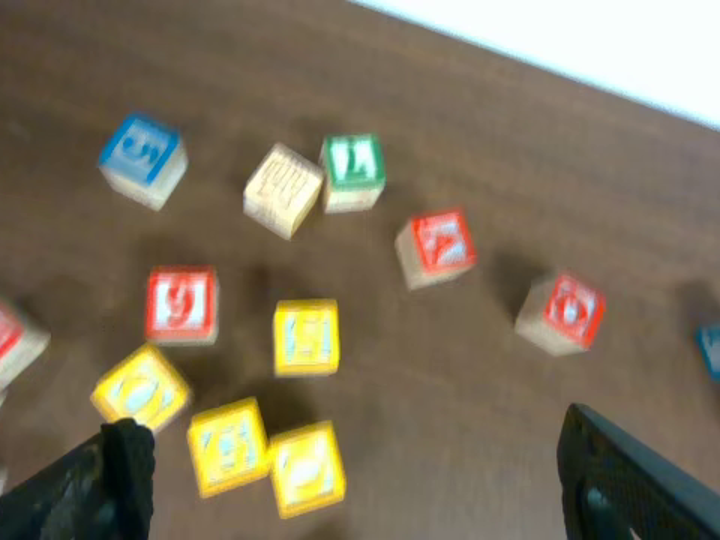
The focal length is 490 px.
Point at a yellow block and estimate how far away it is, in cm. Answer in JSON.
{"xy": [303, 449], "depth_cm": 22.5}
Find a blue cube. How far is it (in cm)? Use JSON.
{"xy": [144, 162], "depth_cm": 25.2}
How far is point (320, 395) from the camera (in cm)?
26.3
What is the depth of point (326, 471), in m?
0.223
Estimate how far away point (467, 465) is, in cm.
26.5
